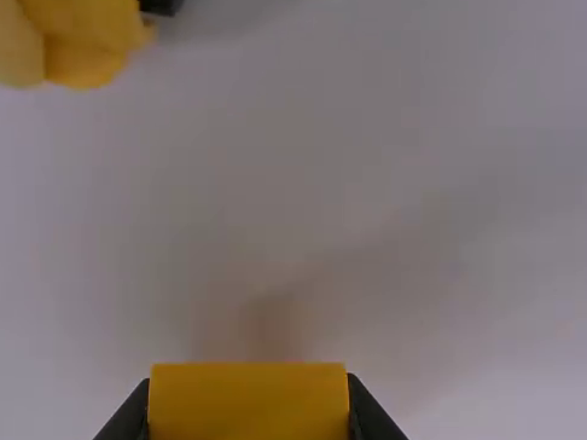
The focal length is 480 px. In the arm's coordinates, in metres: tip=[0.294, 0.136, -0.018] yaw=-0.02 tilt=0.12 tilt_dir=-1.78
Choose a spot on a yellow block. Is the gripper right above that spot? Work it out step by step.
Yellow block: pixel (249, 429)
Going straight down, the gripper lands at: (253, 330)
Gap right in the image ≈ 0.000 m
Gap up in the image ≈ 0.016 m, after correcting for the viewing angle (in raw pixels, the point is below the landing spot)
Image right, in the arm's axes = (cos(yaw), sin(yaw)) = (cos(-0.02), sin(-0.02)) = (1.000, -0.020)
Image up, in the arm's axes = (-sin(yaw), cos(yaw)) = (0.020, 1.000)
Move = gap right * image right + gap up * image up = 0.000 * (1.000, -0.020) + 0.016 * (0.020, 1.000) = (0.000, 0.016) m
Goal = tip + move = (0.294, 0.136) + (0.000, 0.016) = (0.294, 0.152) m
Distance to move = sqrt(0.000^2 + 0.016^2) = 0.016 m
Lined up (within 0.02 m)? 0.016 < 0.02, so yes
